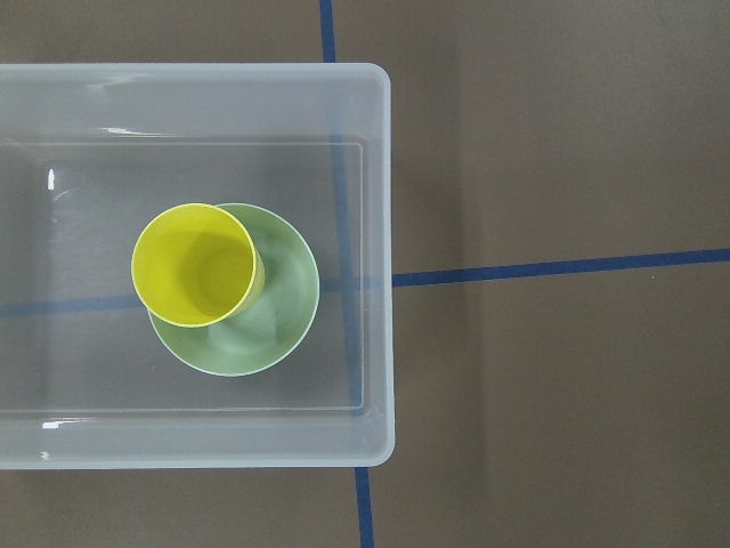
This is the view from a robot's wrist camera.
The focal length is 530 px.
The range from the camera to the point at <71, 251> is 0.416 m.
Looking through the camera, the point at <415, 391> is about 0.411 m away.
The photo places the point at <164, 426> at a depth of 0.397 m.
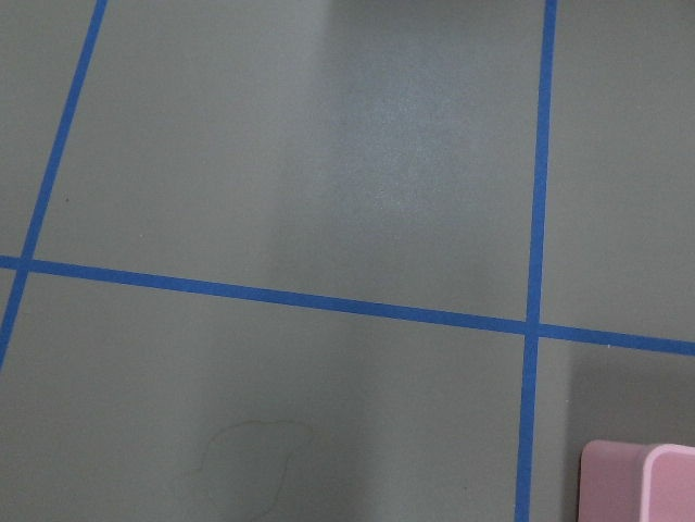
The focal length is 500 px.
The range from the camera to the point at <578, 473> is 0.353 m.
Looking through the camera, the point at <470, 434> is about 0.362 m away.
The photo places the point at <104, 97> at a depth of 0.432 m.
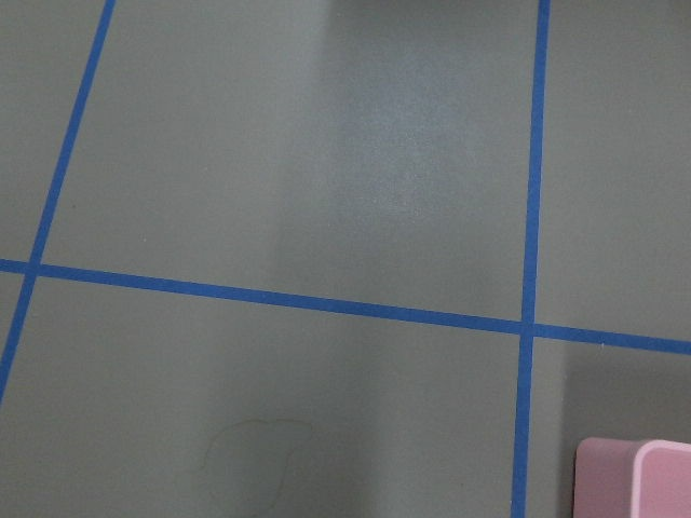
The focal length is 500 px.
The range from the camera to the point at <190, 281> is 0.403 m.
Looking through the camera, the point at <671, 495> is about 0.348 m away.
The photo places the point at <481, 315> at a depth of 0.387 m.
